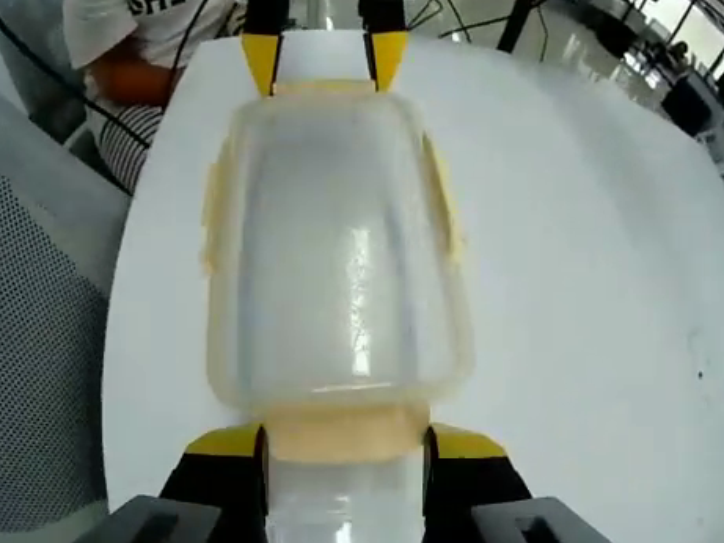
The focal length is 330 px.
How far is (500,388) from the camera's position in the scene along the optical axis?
208mm

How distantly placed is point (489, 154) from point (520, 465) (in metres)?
0.272

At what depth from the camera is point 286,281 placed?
7.00 inches

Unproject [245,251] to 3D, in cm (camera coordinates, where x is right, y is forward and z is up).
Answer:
(-6.7, 18.6, 1.2)

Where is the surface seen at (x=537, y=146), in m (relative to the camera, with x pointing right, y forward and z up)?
(0.197, 0.316, 0.139)

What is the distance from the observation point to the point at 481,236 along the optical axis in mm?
255

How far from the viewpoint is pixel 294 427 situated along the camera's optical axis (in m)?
0.113

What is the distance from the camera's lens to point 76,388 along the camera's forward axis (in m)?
0.168

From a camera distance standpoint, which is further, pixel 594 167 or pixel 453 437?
pixel 594 167

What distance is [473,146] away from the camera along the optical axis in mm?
297

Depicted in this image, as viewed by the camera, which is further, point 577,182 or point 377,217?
point 577,182

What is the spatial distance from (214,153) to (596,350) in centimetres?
37.3

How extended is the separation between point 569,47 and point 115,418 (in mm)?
3841

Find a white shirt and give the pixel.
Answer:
(162,2)

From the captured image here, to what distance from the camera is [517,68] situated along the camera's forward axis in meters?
0.393

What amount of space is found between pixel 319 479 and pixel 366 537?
5.2 centimetres

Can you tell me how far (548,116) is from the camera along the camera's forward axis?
1.144 feet

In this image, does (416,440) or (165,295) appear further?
(165,295)
